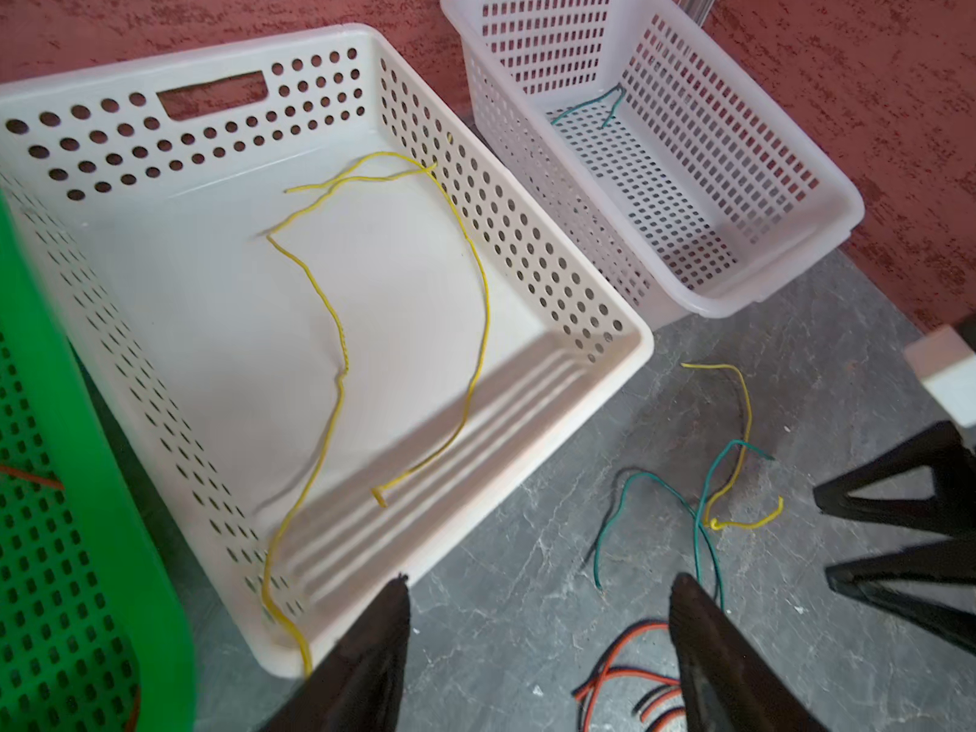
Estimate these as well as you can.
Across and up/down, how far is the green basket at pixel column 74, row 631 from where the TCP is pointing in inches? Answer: 8.9 inches left; 4.4 inches down
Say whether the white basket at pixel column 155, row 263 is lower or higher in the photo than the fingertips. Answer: higher
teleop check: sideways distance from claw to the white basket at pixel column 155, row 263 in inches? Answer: 10.5 inches left
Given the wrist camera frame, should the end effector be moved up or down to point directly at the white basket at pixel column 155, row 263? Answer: up
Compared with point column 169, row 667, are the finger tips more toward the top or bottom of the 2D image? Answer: top
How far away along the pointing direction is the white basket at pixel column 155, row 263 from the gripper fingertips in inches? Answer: 8.7 inches
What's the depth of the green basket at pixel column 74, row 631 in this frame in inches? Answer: 7.9 inches
